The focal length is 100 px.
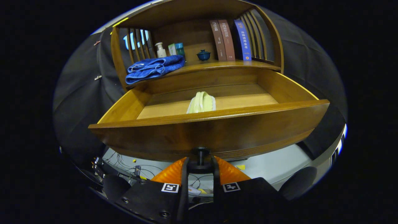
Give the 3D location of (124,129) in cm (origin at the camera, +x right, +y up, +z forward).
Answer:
(-11.4, -2.2, 11.7)

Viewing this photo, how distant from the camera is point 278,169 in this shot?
0.532 m

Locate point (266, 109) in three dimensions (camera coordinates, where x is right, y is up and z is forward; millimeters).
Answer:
(72, 8, 96)

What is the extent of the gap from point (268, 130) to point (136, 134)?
0.180 meters

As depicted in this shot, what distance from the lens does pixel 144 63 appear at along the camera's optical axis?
288 millimetres

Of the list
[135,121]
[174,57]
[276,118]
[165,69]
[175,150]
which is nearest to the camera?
[276,118]

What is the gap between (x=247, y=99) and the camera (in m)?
0.304

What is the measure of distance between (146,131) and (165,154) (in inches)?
2.48

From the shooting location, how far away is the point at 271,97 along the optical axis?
0.288 meters

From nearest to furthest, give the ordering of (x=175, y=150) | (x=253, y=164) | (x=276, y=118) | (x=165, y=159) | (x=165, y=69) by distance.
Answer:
1. (x=276, y=118)
2. (x=175, y=150)
3. (x=165, y=159)
4. (x=165, y=69)
5. (x=253, y=164)

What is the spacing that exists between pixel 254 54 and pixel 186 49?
37.7cm

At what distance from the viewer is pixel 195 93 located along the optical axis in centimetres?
38.1

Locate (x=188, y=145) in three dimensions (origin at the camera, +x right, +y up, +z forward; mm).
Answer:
(-17, -45, 130)

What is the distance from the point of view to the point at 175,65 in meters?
0.297

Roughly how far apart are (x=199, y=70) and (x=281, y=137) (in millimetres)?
260

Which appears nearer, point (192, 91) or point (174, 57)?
point (174, 57)

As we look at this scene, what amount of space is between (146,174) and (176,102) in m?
0.928

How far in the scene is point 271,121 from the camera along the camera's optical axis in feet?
0.331

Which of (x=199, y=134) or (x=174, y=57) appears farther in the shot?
(x=174, y=57)

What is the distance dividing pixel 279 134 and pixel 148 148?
207 millimetres

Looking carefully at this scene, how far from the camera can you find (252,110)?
0.326 ft

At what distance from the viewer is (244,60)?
34.5cm

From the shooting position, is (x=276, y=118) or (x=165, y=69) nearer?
(x=276, y=118)
